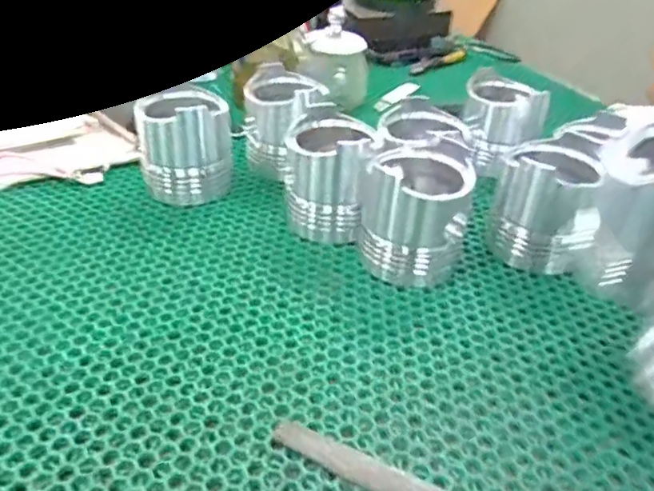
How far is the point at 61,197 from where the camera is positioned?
1.833 ft

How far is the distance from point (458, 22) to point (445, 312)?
90.64 inches

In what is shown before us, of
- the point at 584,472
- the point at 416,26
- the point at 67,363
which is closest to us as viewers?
the point at 584,472

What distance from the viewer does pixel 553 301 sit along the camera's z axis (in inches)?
18.64

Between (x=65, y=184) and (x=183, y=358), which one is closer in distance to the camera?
(x=183, y=358)

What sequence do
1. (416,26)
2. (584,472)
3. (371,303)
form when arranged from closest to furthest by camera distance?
(584,472), (371,303), (416,26)

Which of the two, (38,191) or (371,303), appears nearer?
(371,303)

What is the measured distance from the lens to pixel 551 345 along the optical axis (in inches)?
17.13

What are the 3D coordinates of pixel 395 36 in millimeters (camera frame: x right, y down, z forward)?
(116, -354, 1013)

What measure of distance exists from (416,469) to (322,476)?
0.178ft

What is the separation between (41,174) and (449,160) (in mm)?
387

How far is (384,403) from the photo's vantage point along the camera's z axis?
381 millimetres

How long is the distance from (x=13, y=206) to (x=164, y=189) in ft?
0.437

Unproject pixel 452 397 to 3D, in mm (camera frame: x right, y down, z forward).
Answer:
(82, 98, 388)

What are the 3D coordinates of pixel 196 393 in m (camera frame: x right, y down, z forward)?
(-0.083, 0.094, 0.380)

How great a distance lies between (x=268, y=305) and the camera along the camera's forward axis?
453 mm

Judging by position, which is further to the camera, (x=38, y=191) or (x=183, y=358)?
(x=38, y=191)

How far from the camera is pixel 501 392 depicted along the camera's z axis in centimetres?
39.4

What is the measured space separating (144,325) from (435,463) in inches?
8.69

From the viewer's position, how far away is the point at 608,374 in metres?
0.411

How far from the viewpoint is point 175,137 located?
0.541m

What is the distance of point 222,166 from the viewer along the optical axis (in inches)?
22.57

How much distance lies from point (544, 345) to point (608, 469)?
0.335 feet
